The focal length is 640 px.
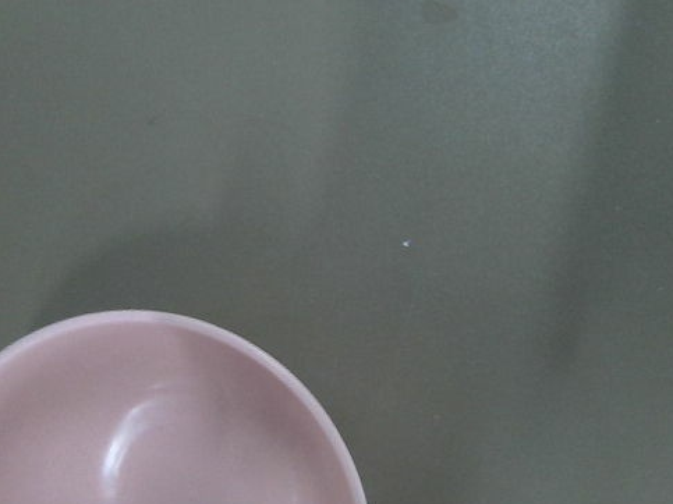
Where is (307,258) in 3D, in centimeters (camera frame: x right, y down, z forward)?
(-1.1, 0.2, 23.6)

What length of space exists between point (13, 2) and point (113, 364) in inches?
5.82

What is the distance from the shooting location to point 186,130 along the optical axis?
24.3 centimetres

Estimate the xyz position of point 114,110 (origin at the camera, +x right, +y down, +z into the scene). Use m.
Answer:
(-0.083, -0.053, 0.246)

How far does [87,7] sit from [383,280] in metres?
0.152

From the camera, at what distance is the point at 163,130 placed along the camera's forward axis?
24.4 centimetres

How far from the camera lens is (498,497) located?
0.224 meters

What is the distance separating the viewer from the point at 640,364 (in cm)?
22.1

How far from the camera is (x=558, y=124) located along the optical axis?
0.750ft

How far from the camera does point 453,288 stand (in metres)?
0.230

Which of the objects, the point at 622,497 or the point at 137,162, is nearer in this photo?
the point at 622,497

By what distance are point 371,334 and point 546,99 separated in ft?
0.344

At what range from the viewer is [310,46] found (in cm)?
24.0

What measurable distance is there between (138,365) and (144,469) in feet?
0.144

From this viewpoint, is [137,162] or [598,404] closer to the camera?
[598,404]

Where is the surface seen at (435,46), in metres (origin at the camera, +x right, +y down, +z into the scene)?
(0.036, -0.074, 0.235)

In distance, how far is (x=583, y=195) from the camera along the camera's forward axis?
22.6 cm

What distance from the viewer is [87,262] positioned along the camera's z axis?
245mm

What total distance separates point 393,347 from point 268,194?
0.237 ft

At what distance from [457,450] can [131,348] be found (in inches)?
4.61
